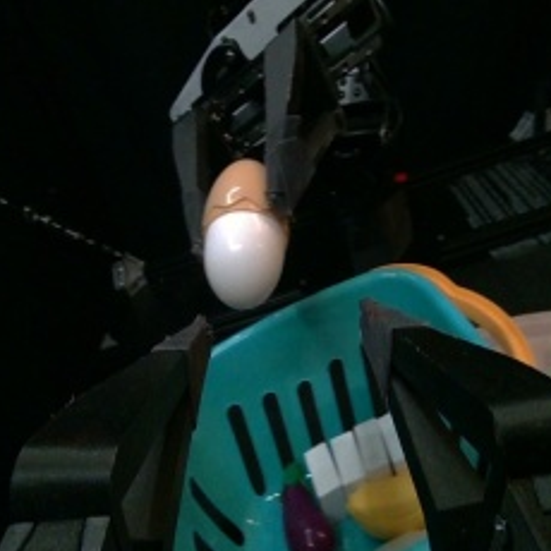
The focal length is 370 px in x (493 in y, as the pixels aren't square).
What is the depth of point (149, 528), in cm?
10.0
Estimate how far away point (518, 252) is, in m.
0.486
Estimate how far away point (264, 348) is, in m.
0.336
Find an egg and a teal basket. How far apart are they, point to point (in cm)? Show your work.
Egg: pixel (245, 240), depth ≈ 17.5 cm
Teal basket: pixel (295, 379), depth ≈ 34.6 cm
Difference across the image ≈ 9.4 cm
Depth difference = 34.6 − 17.5 = 17.1 cm
Total distance = √(difference across the image² + depth difference²) = √(9.4² + 17.1²) = 19.5 cm
